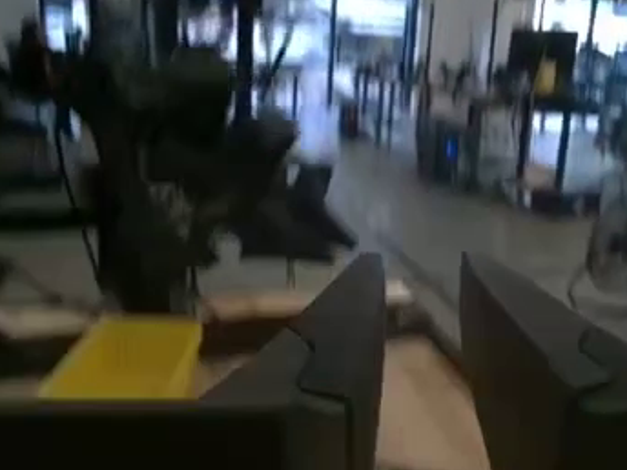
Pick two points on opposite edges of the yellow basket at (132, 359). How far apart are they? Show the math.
Actual size: about 12.6 cm
Opposite edges: (64, 357), (197, 357)
Apparent size = 197 - 64 = 133 px
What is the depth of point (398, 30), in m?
5.167
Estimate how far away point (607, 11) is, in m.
4.692
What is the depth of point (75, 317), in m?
0.795
